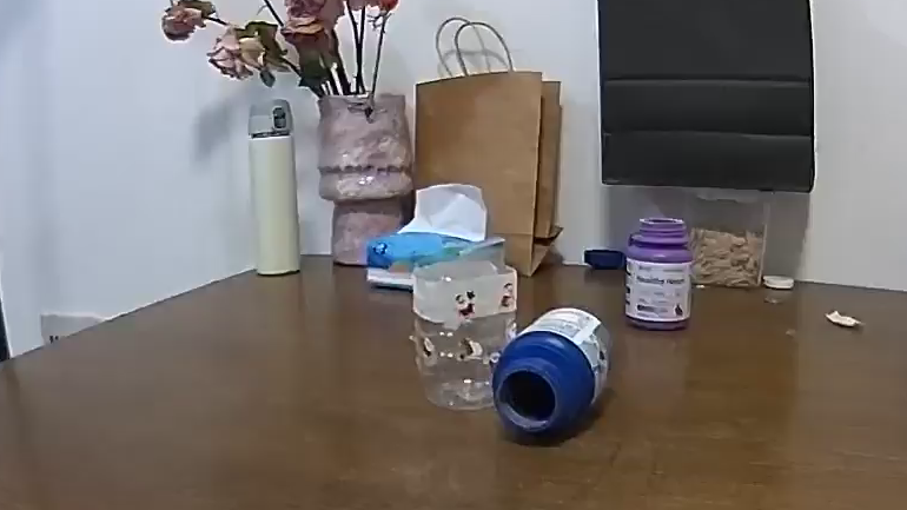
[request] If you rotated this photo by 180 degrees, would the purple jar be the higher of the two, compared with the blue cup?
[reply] no
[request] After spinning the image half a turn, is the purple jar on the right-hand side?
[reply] no
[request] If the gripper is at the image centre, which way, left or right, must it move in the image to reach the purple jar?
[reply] right
